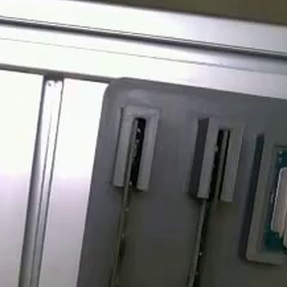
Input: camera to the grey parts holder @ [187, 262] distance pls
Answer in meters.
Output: The grey parts holder @ [187, 262] sits about 0.244m away.
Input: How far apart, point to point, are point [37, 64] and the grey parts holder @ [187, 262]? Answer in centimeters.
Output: My estimate is 11.7cm.
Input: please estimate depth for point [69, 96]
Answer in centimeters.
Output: Somewhere near 24.8cm.
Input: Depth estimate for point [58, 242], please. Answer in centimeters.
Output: Roughly 24.6cm from the viewpoint.
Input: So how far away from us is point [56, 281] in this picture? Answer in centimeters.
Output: Somewhere near 24.5cm.
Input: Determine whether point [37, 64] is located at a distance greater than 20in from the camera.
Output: No
